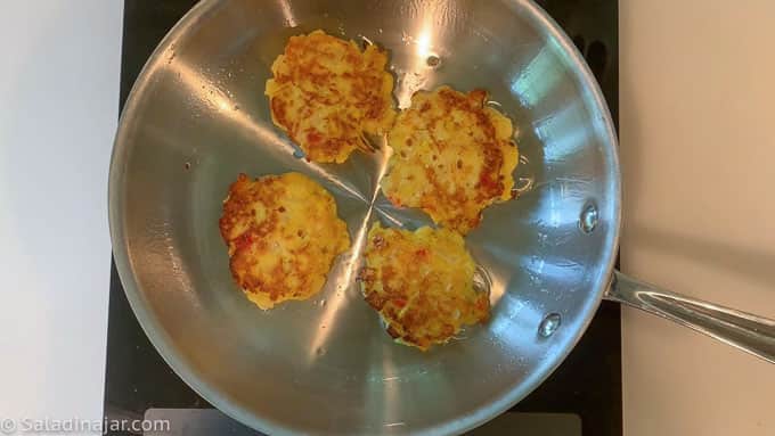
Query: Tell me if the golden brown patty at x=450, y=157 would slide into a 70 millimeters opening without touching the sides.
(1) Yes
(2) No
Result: (2)
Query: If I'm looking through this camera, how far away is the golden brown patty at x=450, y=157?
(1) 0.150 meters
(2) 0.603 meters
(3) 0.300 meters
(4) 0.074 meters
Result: (2)
